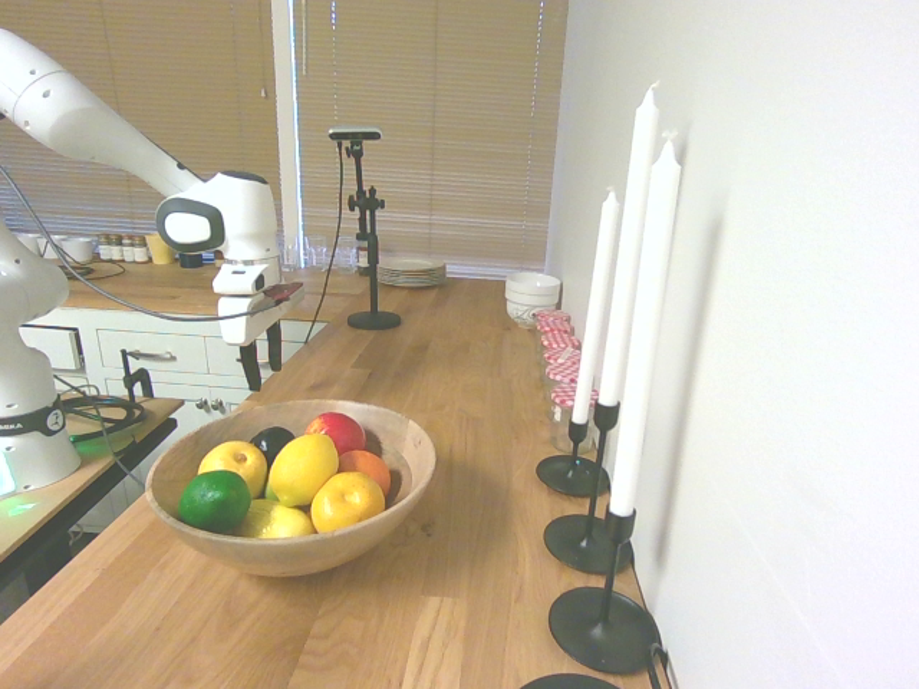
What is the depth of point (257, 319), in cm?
90.8
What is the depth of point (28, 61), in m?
0.784
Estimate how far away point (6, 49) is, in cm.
77.6
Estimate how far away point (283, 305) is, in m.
1.014
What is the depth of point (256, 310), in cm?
90.6
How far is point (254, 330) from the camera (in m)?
0.898
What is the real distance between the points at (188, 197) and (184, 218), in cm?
3.6
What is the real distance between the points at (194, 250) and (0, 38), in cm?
37.0
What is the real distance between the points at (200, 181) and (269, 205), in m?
0.178
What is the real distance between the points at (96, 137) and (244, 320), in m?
0.350
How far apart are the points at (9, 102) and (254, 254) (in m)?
0.379
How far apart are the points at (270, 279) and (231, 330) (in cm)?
10.4
